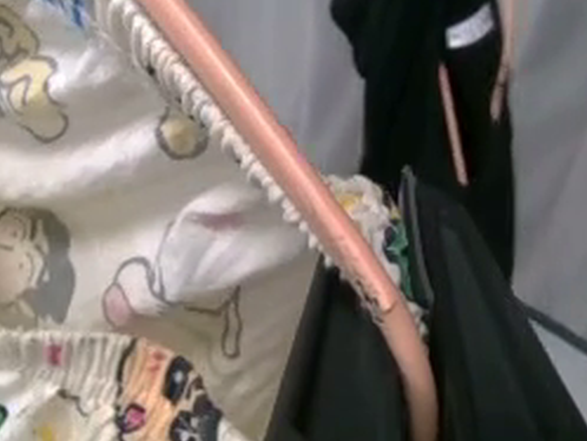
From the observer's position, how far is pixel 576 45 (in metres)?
1.181

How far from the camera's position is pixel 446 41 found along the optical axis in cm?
50.9

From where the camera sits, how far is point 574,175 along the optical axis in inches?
51.75

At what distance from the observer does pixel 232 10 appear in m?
1.697

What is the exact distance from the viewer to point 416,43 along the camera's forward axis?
56.9 cm

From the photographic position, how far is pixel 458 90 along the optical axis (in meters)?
0.487

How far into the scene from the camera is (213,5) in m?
1.725

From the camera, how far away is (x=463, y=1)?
0.485 m
